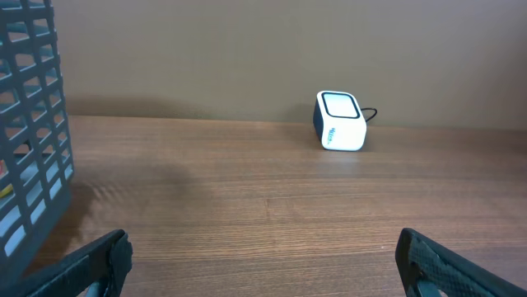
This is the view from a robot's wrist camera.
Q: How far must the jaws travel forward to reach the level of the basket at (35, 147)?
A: approx. 0.151 meters
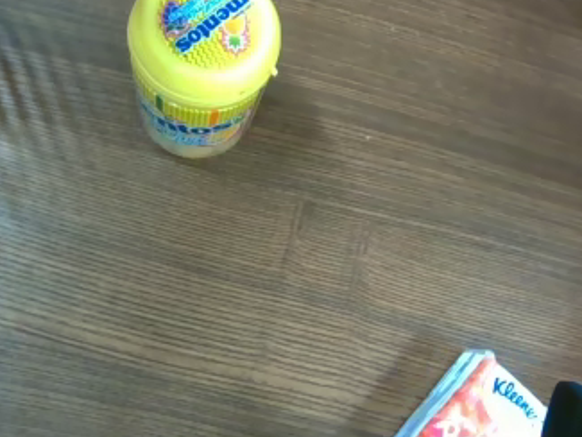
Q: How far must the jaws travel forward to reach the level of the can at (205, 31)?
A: approx. 0.144 meters
